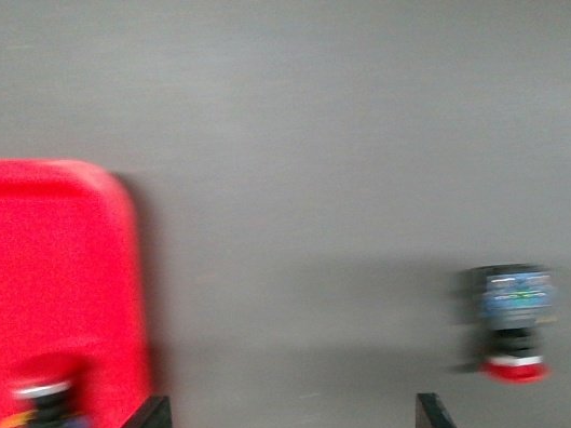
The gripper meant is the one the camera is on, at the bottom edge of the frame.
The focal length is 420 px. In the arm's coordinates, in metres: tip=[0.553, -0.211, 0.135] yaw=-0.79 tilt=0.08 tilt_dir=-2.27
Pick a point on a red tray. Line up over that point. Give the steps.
Red tray: pixel (57, 289)
Where the gripper would land: (306, 316)
Error right in the picture ≈ -0.180 m
Error up in the picture ≈ 0.025 m
Picture right, in the arm's axes = (cos(yaw), sin(yaw)) = (cos(-0.79), sin(-0.79)) = (0.704, -0.710)
Picture up, in the arm's axes = (-sin(yaw), cos(yaw)) = (0.710, 0.704)
Move = error right × picture right + error up × picture up = -0.180 × (0.704, -0.710) + 0.025 × (0.710, 0.704) = (-0.109, 0.145) m
Target = tip + move = (0.553, -0.211) + (-0.109, 0.145) = (0.444, -0.066) m
Distance to move = √((-0.109)² + 0.145²) = 0.181 m
Lined up before moving (within 0.02 m)? 0.181 ≥ 0.02, so no
